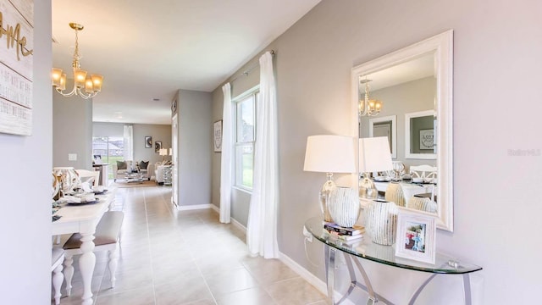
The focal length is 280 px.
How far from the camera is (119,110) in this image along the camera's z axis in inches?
351

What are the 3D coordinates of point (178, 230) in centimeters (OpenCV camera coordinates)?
(-149, 125, 448)

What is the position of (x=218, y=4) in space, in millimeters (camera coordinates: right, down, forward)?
(-481, -1343, 2531)

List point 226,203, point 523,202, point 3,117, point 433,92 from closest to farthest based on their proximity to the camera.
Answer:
1. point 3,117
2. point 523,202
3. point 433,92
4. point 226,203

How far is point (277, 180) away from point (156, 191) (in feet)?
22.7

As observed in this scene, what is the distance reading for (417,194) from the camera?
1611mm

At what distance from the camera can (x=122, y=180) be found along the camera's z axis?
39.1 ft

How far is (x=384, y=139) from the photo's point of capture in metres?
1.85

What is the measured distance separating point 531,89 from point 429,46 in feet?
1.73

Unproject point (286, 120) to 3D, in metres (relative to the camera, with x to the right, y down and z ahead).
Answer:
(0.17, -0.35, 3.08)

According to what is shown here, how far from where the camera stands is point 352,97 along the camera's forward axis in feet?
6.87

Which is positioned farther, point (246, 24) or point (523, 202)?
point (246, 24)

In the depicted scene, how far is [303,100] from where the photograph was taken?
2781 mm

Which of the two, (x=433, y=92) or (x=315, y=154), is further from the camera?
(x=315, y=154)

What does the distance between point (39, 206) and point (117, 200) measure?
254 inches

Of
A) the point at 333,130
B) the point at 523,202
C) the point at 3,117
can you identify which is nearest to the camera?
the point at 3,117

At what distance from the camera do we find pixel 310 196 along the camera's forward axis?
2650 mm

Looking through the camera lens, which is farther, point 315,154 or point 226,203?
point 226,203

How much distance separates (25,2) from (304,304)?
8.32ft

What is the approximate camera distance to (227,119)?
484 cm

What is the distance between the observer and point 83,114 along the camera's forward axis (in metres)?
5.10

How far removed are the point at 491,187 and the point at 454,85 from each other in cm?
53

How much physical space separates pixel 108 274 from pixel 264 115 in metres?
2.37
